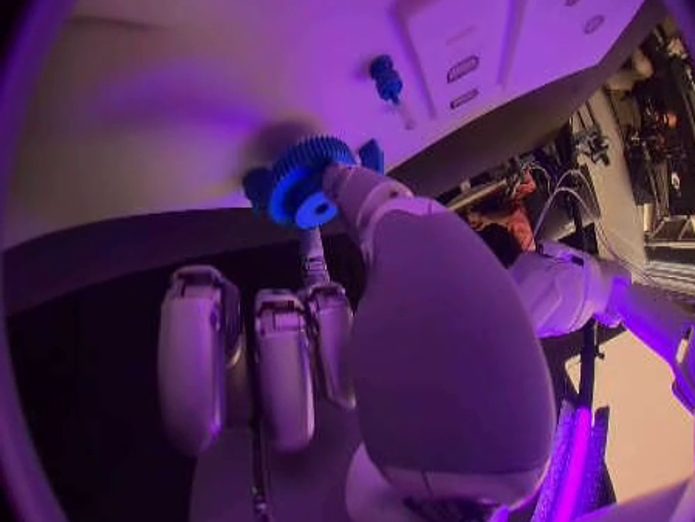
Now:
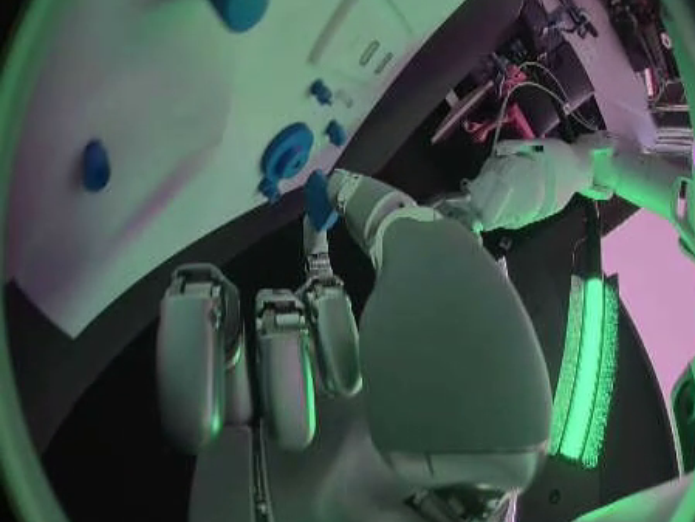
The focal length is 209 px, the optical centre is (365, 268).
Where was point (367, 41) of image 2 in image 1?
[470, 50]
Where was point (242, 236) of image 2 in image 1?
[211, 236]
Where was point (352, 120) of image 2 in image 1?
[395, 151]
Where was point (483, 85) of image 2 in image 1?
[496, 182]
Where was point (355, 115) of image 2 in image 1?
[402, 147]
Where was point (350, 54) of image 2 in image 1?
[448, 51]
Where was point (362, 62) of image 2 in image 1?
[449, 77]
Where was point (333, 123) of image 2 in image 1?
[373, 142]
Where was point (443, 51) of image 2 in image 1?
[502, 127]
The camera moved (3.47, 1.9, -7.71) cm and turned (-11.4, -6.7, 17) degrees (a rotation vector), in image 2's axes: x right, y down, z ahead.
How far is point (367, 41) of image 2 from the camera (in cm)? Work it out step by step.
In image 1: (470, 50)
Lens distortion: too large to triangulate
Estimated depth ≈ 13.6 cm
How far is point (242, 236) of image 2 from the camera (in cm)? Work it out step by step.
In image 1: (211, 236)
Lens distortion: too large to triangulate
Estimated depth ≈ 27.9 cm
